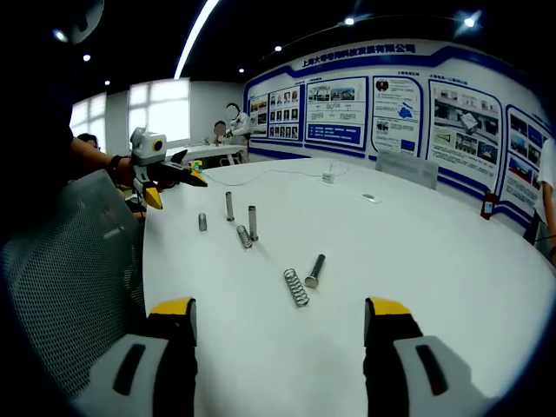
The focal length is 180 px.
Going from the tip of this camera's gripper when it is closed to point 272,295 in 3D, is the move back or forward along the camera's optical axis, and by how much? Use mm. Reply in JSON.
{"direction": "forward", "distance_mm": 70}

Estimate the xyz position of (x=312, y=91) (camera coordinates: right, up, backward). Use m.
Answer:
(0.508, 2.010, -2.489)

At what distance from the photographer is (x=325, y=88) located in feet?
7.424

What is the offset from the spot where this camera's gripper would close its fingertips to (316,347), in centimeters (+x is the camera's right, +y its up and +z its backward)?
(2.9, -6.1, -1.0)

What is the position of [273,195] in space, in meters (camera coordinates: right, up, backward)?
(-0.022, 0.053, -0.504)

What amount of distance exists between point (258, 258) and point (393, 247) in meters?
0.236

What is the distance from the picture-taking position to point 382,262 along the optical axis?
0.245 metres

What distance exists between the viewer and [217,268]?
0.232 meters

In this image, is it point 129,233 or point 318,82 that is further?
point 318,82

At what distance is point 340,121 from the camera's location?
2271 mm

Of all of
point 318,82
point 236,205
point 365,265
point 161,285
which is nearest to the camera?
point 161,285

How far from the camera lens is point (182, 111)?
11.116ft

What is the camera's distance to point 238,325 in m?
0.156

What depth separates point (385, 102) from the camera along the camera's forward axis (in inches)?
64.71

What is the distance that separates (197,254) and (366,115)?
8.067 ft

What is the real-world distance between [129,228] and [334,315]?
0.395 m

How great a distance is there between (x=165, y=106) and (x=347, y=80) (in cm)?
380.0

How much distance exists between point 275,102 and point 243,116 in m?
1.343

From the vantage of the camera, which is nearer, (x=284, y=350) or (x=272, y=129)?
(x=284, y=350)

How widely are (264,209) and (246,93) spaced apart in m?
5.036

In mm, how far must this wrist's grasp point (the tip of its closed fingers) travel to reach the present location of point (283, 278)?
99

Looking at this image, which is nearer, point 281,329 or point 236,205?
point 281,329

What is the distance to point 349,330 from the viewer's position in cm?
14.9

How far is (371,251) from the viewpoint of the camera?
0.274 m

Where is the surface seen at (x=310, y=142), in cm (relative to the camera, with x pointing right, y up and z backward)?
(49.2, 121.5, -289.0)

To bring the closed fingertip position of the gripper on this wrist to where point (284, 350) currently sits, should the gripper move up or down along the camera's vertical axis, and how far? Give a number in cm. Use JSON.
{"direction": "down", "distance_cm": 6.2}

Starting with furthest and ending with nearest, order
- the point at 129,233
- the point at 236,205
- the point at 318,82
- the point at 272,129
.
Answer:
1. the point at 272,129
2. the point at 318,82
3. the point at 236,205
4. the point at 129,233
